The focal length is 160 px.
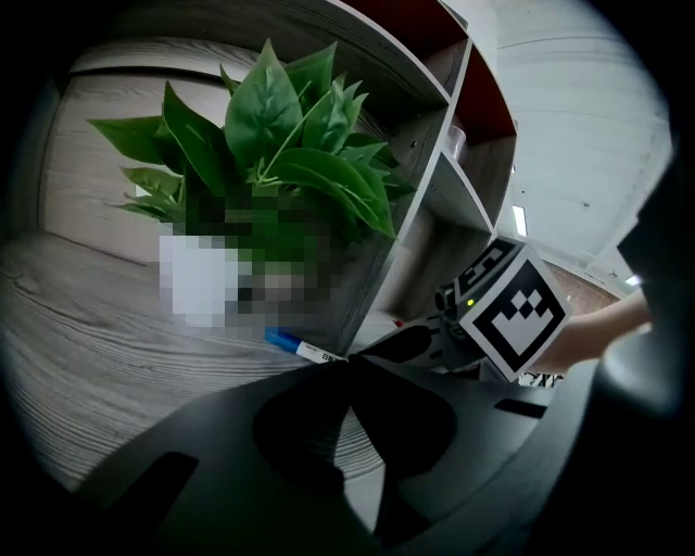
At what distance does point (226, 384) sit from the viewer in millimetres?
99

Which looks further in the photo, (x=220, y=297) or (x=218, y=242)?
(x=220, y=297)

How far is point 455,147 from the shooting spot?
0.219 meters

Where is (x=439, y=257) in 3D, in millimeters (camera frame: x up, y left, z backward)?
(37, -224, -357)

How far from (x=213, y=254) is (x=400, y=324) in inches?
14.14

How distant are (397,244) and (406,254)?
0.721ft

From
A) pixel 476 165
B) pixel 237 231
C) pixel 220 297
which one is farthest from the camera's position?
pixel 476 165

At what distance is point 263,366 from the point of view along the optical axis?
13.3 cm

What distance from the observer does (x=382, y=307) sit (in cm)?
39.6

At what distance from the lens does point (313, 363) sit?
0.542 ft

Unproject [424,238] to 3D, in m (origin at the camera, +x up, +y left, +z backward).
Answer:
(0.084, -0.189, -0.363)

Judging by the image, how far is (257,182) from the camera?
0.366 ft

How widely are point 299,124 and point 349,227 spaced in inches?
3.80

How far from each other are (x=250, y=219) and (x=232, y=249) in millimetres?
28

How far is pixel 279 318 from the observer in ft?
0.696

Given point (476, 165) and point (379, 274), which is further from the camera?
point (476, 165)

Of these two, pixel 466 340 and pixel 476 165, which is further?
pixel 476 165

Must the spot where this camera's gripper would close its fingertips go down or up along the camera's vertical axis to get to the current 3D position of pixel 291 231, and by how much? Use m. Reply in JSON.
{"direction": "up", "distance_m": 0.089}

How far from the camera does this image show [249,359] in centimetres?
13.2

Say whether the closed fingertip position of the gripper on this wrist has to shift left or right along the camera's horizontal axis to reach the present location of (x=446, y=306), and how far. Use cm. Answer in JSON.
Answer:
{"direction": "right", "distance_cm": 8.2}

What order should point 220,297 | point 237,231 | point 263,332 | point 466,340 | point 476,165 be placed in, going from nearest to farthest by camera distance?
point 466,340 < point 237,231 < point 220,297 < point 263,332 < point 476,165

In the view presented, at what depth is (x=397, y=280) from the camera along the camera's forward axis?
380 millimetres

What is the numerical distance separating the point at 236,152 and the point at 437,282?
15.89 inches

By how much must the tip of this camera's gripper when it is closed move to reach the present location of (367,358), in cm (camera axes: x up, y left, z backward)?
(-0.1, -0.7, 1.3)

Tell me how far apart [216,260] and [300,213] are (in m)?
0.086

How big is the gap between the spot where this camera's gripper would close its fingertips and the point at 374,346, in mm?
83

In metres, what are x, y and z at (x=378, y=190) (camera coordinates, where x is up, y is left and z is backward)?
(0.065, -0.026, -0.118)
